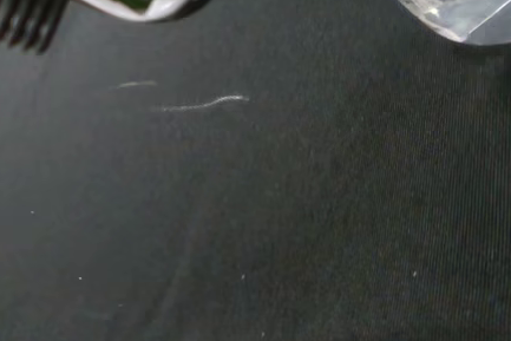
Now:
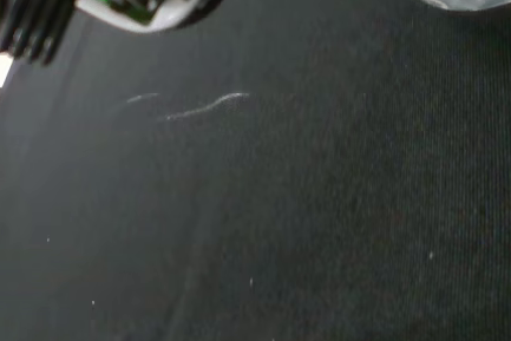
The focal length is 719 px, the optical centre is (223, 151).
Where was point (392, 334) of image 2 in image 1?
[375, 339]
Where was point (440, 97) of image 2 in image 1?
[433, 131]
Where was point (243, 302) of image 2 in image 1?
[235, 295]
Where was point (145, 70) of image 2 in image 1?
[141, 57]
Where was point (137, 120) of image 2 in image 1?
[131, 107]
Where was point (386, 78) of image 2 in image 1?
[383, 105]
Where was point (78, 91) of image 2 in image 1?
[67, 67]
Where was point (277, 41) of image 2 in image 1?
[279, 52]
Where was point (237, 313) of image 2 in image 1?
[228, 304]
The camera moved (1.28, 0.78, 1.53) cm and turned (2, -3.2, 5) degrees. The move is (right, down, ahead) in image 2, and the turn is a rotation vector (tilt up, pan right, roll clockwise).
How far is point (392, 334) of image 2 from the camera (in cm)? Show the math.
Match in image 1: (375, 339)
Lens distortion: small
Without the rotation = (375, 339) rotated by (-2, 3.2, -5) degrees = (437, 353)
Parallax in x = 437 - 392 = 45 px
Pixels from centre = 437 - 223 = 214 px
Depth = (focal length * move right - pixels from centre * move ahead) / parallax = (719 * 1.28 - 214 * 1.53) / 45 = (920.32 - 327.42) / 45 = 592.9 / 45 = 13.2 cm
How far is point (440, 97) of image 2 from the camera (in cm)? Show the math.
Match in image 1: (433, 131)
Lens distortion: small
Without the rotation = (433, 131) rotated by (-2, 3.2, -5) degrees = (476, 136)
Parallax in y = 136 - 97 = 39 px
Pixels from centre = 136 - 151 = -15 px
Depth = (focal length * move down - pixels from centre * move ahead) / parallax = (719 * 0.78 - (-15) * 1.53) / 39 = (560.82 - (-22.95)) / 39 = 583.77 / 39 = 15.0 cm
